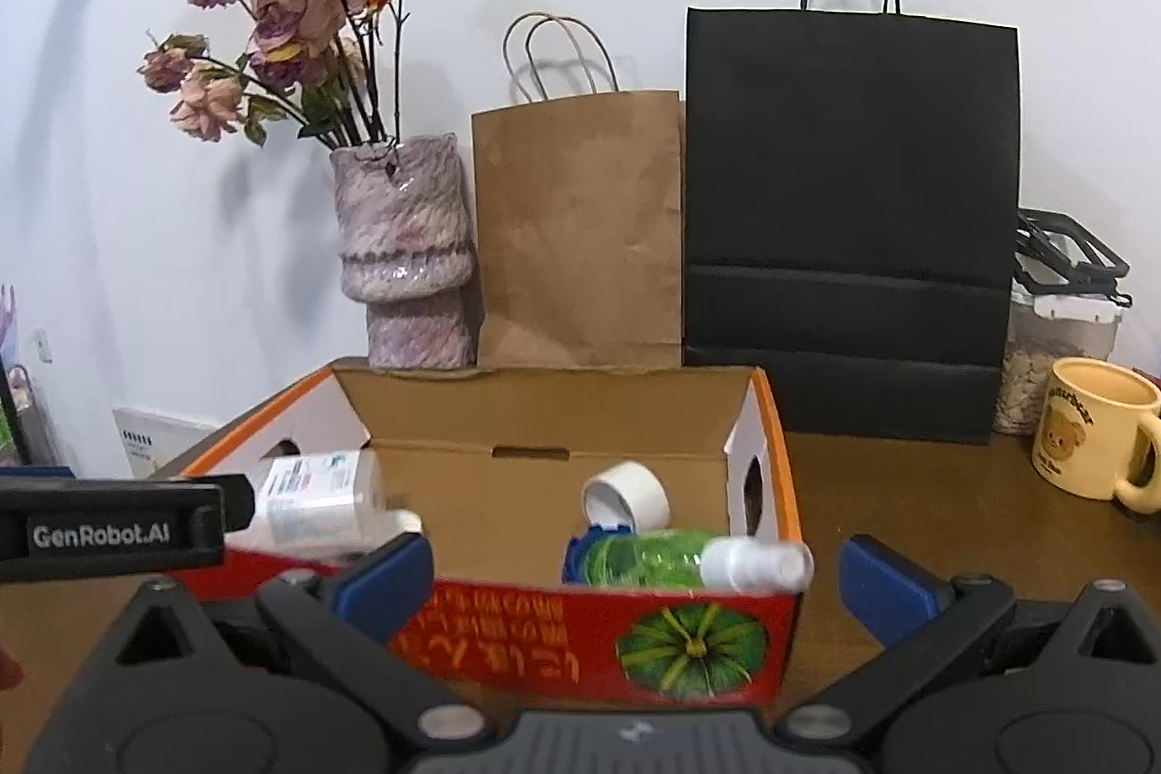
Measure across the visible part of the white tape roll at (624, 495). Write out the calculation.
Actual size ≈ 5.0 cm
Edges: (582, 497), (667, 497)
Apparent size = 667 - 582 = 85 px
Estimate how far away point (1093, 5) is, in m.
0.378
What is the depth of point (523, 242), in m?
0.555
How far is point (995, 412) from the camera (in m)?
0.447
